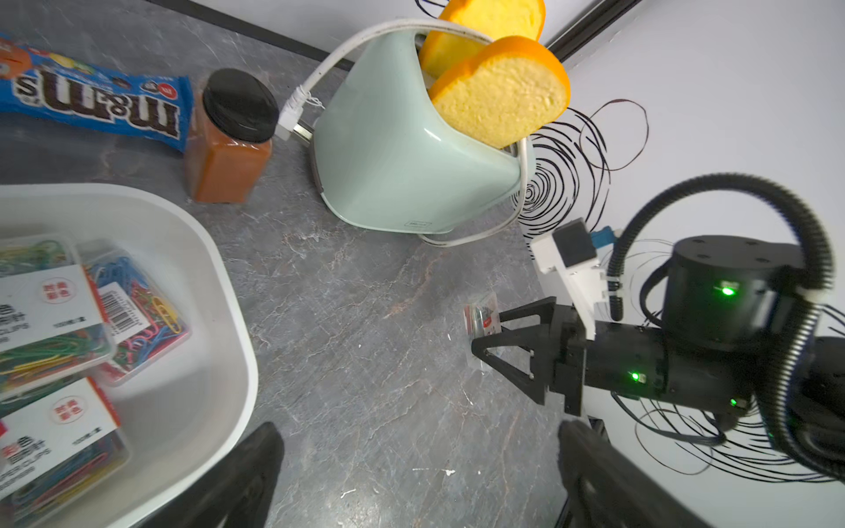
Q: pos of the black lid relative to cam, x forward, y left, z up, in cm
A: [19.0, 11.5, 9.9]
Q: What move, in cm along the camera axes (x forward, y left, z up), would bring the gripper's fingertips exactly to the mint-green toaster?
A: [15.4, 1.5, 14.2]
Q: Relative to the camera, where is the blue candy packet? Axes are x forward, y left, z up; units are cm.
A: [20.6, 23.0, 11.3]
